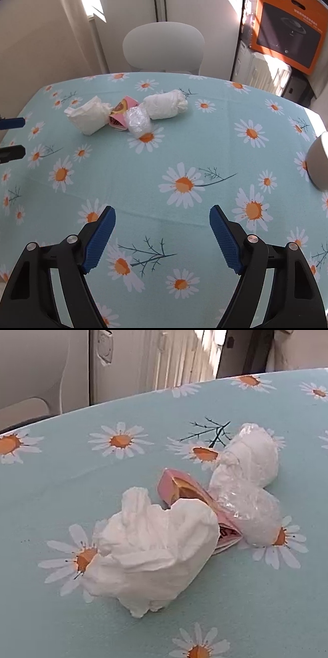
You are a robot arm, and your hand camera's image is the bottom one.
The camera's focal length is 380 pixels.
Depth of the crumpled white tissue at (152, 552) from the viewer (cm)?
17 cm
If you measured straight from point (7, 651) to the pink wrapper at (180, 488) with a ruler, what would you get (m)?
0.15 m
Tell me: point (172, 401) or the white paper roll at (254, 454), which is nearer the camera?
the white paper roll at (254, 454)
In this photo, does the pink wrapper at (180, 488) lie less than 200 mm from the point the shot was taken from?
no
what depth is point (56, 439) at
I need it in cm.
33 cm
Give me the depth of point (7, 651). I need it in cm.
19 cm
